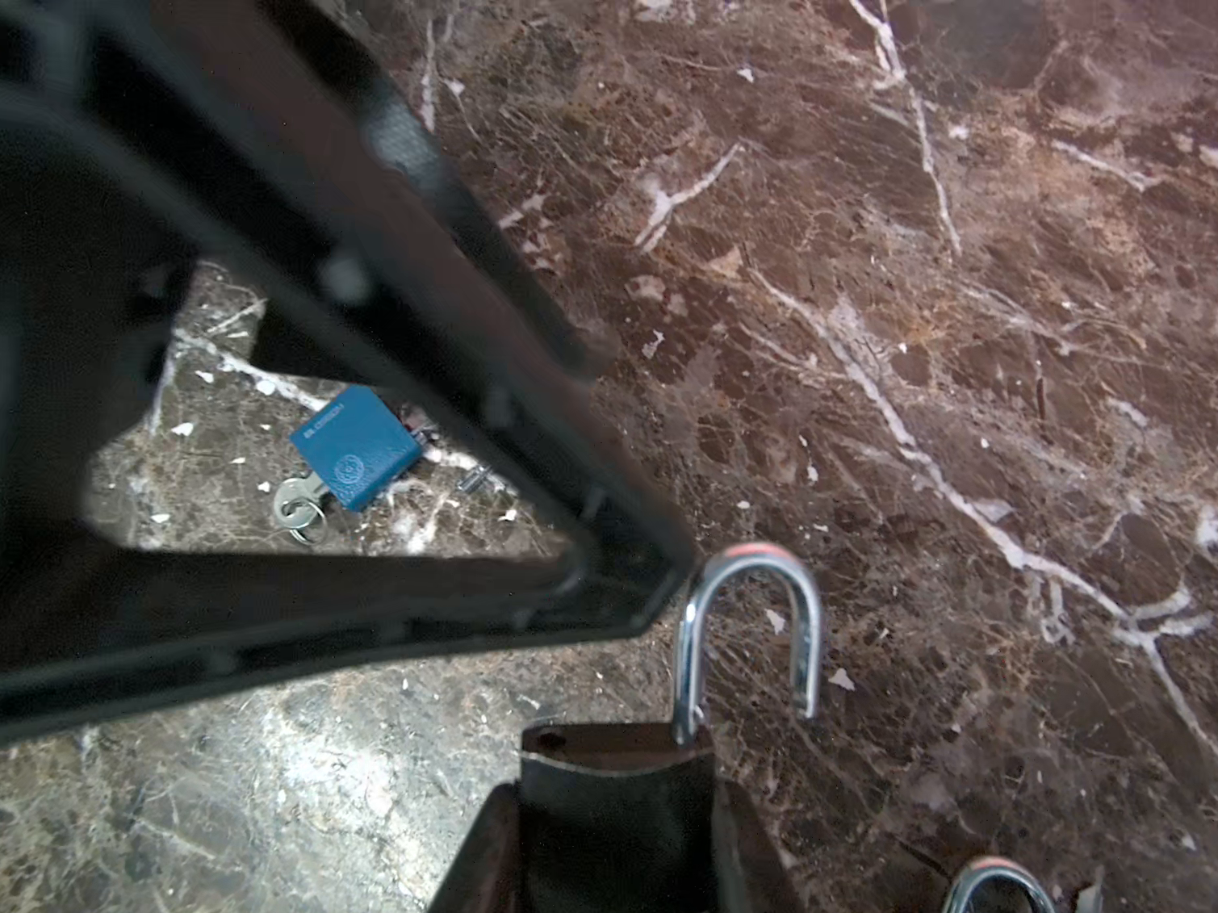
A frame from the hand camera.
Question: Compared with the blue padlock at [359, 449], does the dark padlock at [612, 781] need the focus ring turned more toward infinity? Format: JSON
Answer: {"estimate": "no"}

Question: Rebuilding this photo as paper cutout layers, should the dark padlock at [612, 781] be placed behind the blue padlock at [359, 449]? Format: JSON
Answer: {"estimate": "no"}

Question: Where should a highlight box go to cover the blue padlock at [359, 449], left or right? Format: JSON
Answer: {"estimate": "left"}

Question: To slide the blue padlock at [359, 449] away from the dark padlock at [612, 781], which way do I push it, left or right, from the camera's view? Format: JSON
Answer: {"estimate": "left"}

